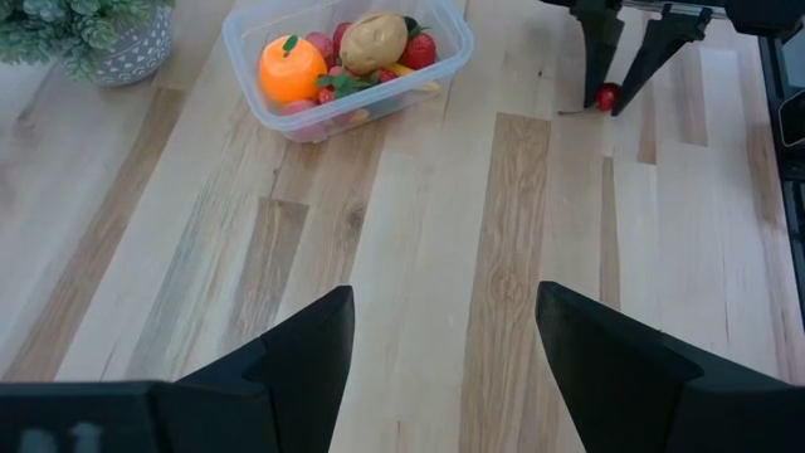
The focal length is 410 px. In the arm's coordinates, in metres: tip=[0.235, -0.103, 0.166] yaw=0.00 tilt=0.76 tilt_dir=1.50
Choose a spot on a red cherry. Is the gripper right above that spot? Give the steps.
Red cherry: at (610, 88)
Going straight down, the gripper lands at: (406, 364)
Error right in the image ≈ 0.170 m
Error up in the image ≈ 0.216 m
Image right, in the arm's axes = (cos(yaw), sin(yaw)) = (cos(0.00), sin(0.00)) = (1.000, 0.000)
Image up, in the arm's axes = (-sin(yaw), cos(yaw)) = (0.000, 1.000)
Move = error right × image right + error up × image up = 0.170 × (1.000, 0.000) + 0.216 × (0.000, 1.000) = (0.170, 0.216) m
Goal = tip + move = (0.235, -0.103) + (0.170, 0.216) = (0.405, 0.113) m
Distance to move = √(0.170² + 0.216²) = 0.275 m
Lined up (within 0.02 m)? 0.275 ≥ 0.02, so no
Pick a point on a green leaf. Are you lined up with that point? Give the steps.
Green leaf: at (292, 39)
Going straight down, the gripper lands at: (406, 364)
Error right in the image ≈ -0.089 m
Error up in the image ≈ 0.231 m
Image right, in the arm's axes = (cos(yaw), sin(yaw)) = (cos(0.00), sin(0.00)) = (1.000, 0.000)
Image up, in the arm's axes = (-sin(yaw), cos(yaw)) = (0.000, 1.000)
Move = error right × image right + error up × image up = -0.089 × (1.000, 0.000) + 0.231 × (0.000, 1.000) = (-0.089, 0.231) m
Goal = tip + move = (0.235, -0.103) + (-0.089, 0.231) = (0.146, 0.128) m
Distance to move = √((-0.089)² + 0.231²) = 0.248 m
Lined up (within 0.02 m)? 0.248 ≥ 0.02, so no
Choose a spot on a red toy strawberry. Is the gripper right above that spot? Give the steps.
Red toy strawberry: at (420, 39)
Going straight down, the gripper lands at: (406, 364)
Error right in the image ≈ 0.011 m
Error up in the image ≈ 0.252 m
Image right, in the arm's axes = (cos(yaw), sin(yaw)) = (cos(0.00), sin(0.00)) = (1.000, 0.000)
Image up, in the arm's axes = (-sin(yaw), cos(yaw)) = (0.000, 1.000)
Move = error right × image right + error up × image up = 0.011 × (1.000, 0.000) + 0.252 × (0.000, 1.000) = (0.011, 0.252) m
Goal = tip + move = (0.235, -0.103) + (0.011, 0.252) = (0.246, 0.149) m
Distance to move = √(0.011² + 0.252²) = 0.252 m
Lined up (within 0.02 m)? 0.252 ≥ 0.02, so no
